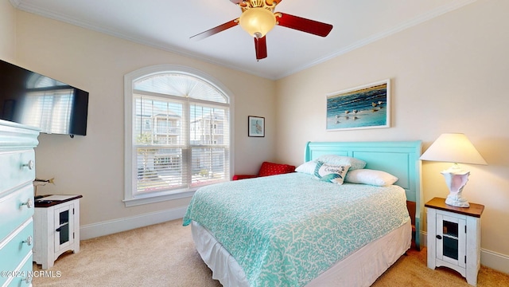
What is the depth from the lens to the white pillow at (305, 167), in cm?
299.7
